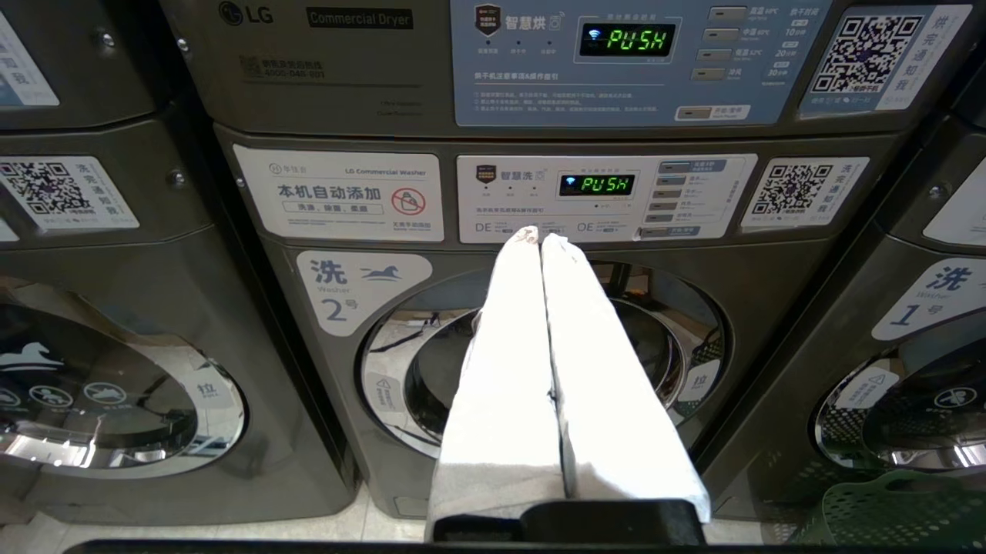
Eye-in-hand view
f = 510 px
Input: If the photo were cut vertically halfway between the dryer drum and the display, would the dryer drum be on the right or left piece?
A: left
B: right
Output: A
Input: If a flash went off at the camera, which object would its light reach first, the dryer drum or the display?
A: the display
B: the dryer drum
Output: A
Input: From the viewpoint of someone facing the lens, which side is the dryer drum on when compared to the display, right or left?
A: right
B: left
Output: A
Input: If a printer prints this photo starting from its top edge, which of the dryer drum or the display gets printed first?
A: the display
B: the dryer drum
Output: A
